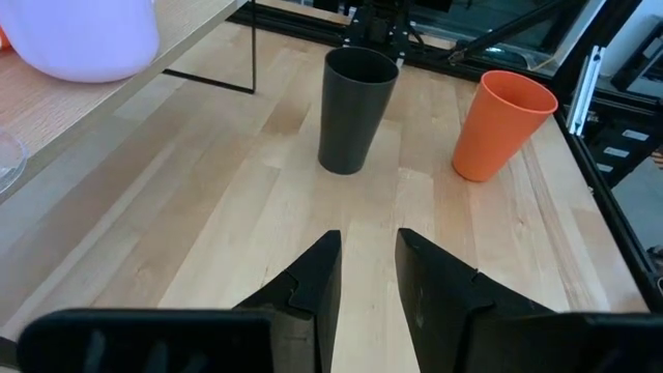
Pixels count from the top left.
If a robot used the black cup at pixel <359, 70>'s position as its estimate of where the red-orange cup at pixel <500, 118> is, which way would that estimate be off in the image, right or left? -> Left
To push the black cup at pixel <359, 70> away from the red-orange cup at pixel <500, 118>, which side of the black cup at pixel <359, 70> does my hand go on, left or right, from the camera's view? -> Right
